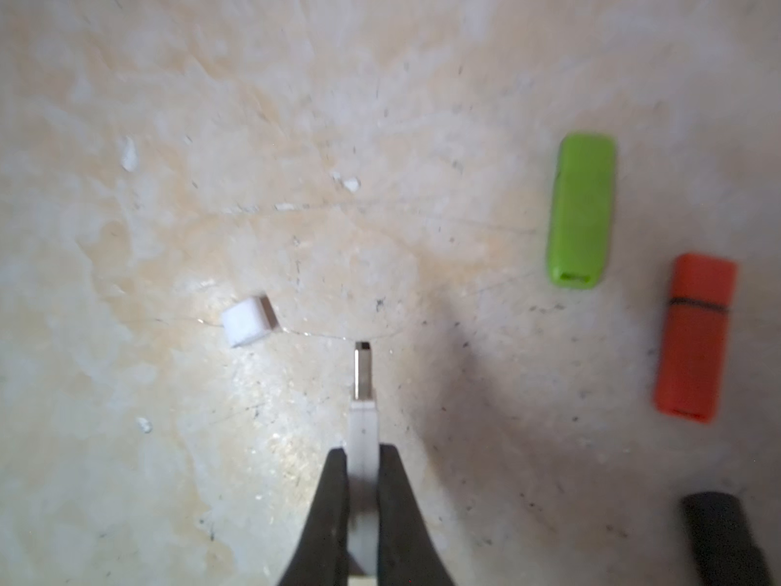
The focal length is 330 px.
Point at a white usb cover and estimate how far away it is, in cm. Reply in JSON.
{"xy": [364, 416], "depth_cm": 8.5}
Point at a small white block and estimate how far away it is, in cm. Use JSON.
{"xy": [244, 318], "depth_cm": 14.6}
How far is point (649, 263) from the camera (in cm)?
13.4
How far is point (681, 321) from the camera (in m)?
0.123
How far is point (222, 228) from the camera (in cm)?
16.0
